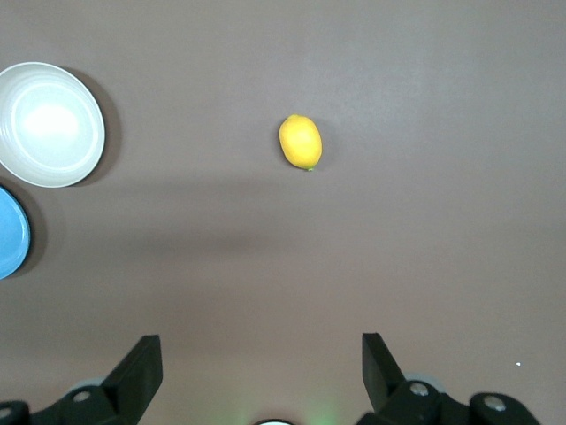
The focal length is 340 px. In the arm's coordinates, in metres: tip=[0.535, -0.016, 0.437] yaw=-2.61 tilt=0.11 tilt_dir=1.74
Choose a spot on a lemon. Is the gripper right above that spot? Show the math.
Lemon: at (300, 142)
Where the gripper would land: (286, 193)
Error right in the picture ≈ 0.024 m
Error up in the picture ≈ 0.088 m
Picture right, in the arm's axes = (cos(yaw), sin(yaw)) = (cos(-2.61), sin(-2.61)) = (-0.862, -0.507)
Picture up, in the arm's axes = (-sin(yaw), cos(yaw)) = (0.507, -0.862)
Move = error right · picture right + error up · picture up = 0.024 · (-0.862, -0.507) + 0.088 · (0.507, -0.862) = (0.024, -0.088) m
New position = tip + move = (0.535, -0.016) + (0.024, -0.088) = (0.559, -0.104) m
Distance to move = √(0.024² + (-0.088)²) = 0.091 m
Lined up (within 0.02 m)? 0.091 ≥ 0.02, so no
